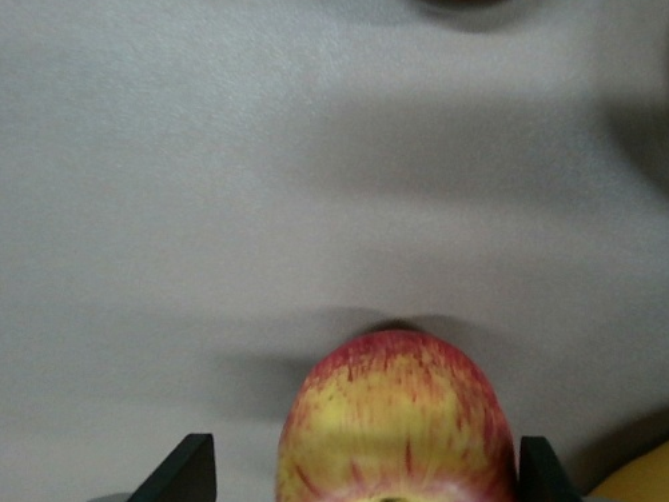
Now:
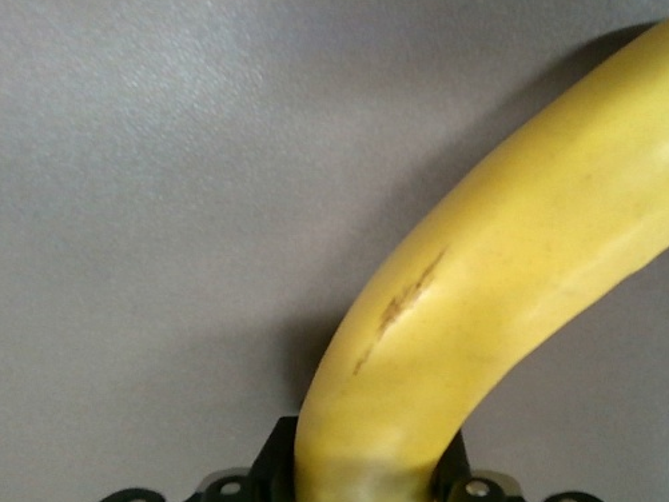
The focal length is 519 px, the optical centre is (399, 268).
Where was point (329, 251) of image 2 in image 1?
[619, 424]
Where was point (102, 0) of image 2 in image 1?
[573, 233]
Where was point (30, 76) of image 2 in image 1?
[497, 254]
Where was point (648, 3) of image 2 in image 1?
out of view
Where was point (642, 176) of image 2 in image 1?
out of view
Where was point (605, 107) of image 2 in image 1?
out of view
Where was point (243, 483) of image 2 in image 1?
on the gripper
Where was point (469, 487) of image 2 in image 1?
on the gripper
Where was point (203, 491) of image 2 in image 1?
on the gripper
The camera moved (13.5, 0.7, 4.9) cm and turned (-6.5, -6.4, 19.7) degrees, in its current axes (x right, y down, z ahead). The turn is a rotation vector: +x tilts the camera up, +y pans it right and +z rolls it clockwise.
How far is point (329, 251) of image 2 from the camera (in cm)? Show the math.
Same point in image 1: (619, 424)
Lens distortion: small
Without the rotation = (619, 424) rotated by (6.5, 6.4, -19.7) degrees = (717, 274)
Shift in x = 717 - 329 = 388 px
Pixels from centre = 717 - 399 = 318 px
Depth = (focal length * move right - pixels from centre * move ahead) / shift = (519 * 13.5 - 318 * 4.9) / 388 = (7006.5 - 1558.2) / 388 = 5448.3 / 388 = 14.0 cm
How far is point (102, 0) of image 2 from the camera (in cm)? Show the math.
Same point in image 1: (573, 233)
Lens distortion: small
Without the rotation = (573, 233) rotated by (6.5, 6.4, -19.7) degrees = (609, 100)
Shift in x = 609 - 102 = 507 px
Pixels from centre = 609 - 399 = 210 px
Depth = (focal length * move right - pixels from centre * move ahead) / shift = (519 * 13.5 - 210 * 4.9) / 507 = (7006.5 - 1029) / 507 = 5977.5 / 507 = 11.8 cm
